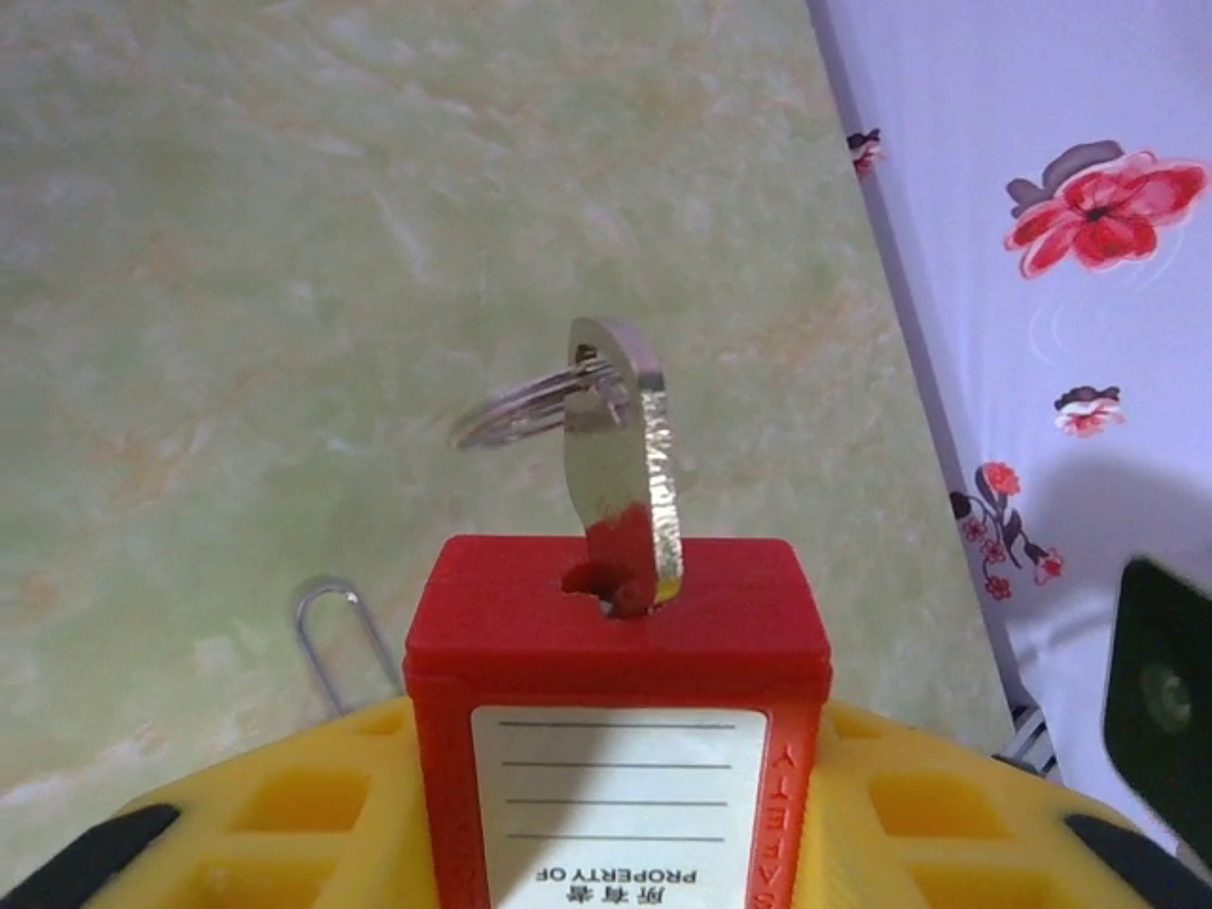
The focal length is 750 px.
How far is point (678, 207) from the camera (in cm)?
44.5
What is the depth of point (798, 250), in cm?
51.4
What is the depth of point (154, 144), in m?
0.273
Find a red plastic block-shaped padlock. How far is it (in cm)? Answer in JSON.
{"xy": [620, 762], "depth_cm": 6.8}
